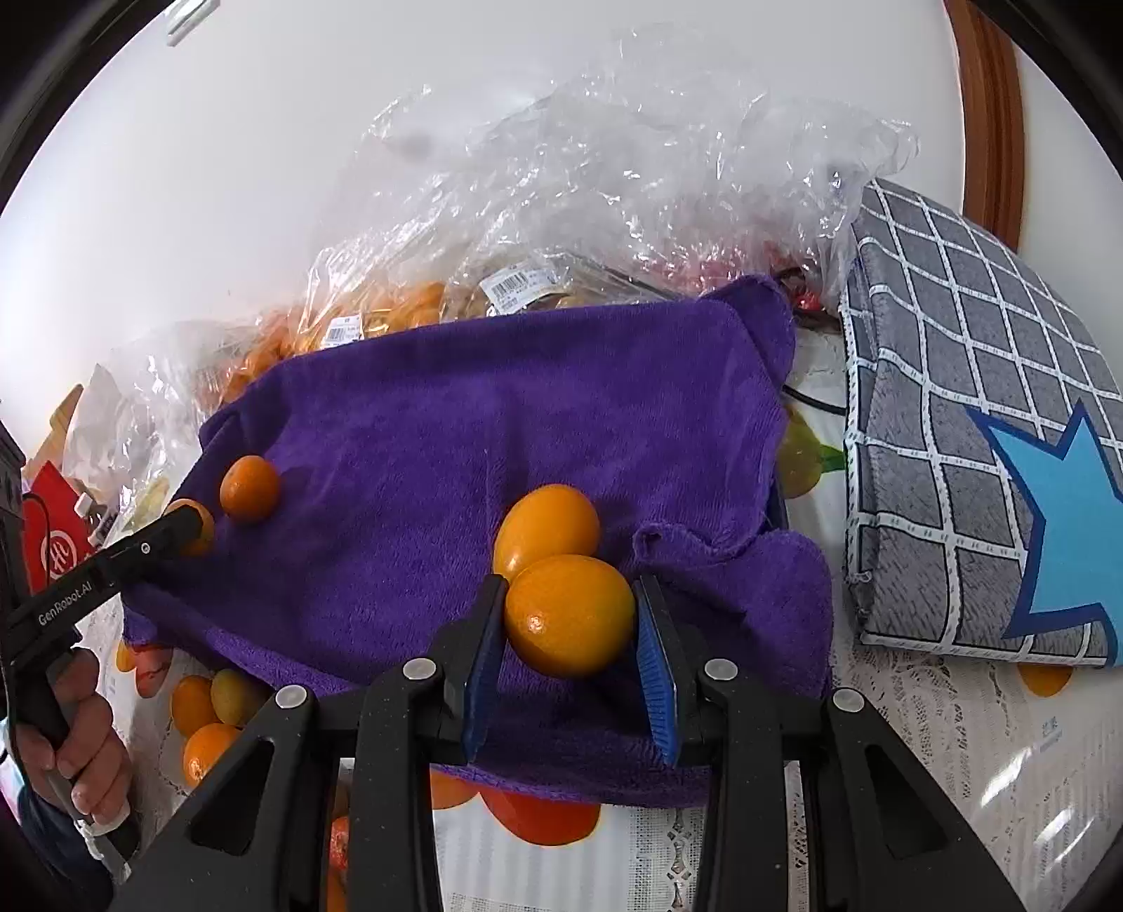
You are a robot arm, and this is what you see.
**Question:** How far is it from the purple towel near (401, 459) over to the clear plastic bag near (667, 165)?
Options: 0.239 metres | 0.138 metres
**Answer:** 0.239 metres

